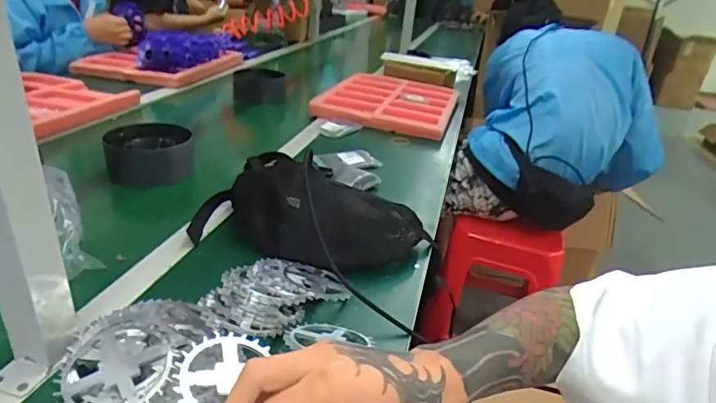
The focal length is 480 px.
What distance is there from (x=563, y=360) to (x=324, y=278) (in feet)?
0.934

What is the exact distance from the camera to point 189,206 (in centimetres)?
87.0

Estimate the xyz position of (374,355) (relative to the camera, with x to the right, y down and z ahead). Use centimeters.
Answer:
(1.0, 9.3, 29.0)

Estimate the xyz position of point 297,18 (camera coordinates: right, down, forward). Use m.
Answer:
(-0.310, -0.943, 2.470)

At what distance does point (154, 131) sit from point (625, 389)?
82.4 centimetres

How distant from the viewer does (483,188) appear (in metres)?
1.348

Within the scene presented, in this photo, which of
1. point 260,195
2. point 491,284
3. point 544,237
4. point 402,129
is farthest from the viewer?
point 491,284

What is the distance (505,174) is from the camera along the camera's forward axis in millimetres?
1324

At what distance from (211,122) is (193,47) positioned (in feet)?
0.869

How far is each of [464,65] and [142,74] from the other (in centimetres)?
132.5

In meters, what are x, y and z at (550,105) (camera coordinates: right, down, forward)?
(0.546, -0.273, 1.358)

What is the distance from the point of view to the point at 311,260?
1.961ft

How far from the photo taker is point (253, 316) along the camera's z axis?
47.3 cm

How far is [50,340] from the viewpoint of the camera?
0.432 metres

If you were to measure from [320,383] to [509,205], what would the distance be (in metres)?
1.171

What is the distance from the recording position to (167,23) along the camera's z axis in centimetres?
252.0

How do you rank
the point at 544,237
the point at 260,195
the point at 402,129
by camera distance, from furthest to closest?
1. the point at 544,237
2. the point at 402,129
3. the point at 260,195

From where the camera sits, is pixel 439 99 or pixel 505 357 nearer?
pixel 505 357

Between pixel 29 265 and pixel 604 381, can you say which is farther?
pixel 29 265

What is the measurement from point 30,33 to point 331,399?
168.8 cm

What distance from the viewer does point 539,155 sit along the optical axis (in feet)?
4.255

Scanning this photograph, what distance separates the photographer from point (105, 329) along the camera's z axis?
1.353 ft

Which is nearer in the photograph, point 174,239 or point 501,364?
point 501,364
